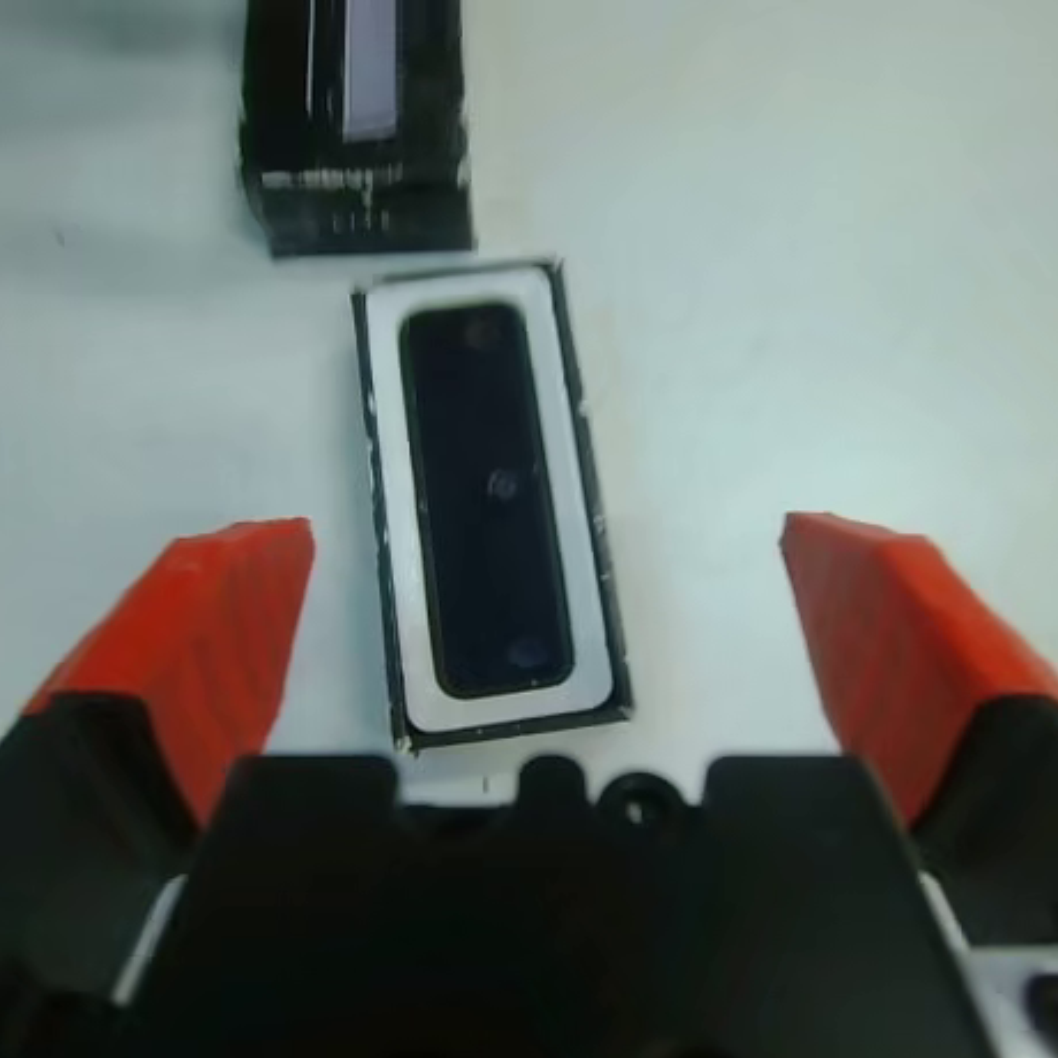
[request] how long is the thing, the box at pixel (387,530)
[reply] About 0.103 m.
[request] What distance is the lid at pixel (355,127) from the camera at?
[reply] About 0.156 m.
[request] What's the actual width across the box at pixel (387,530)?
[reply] About 0.047 m.
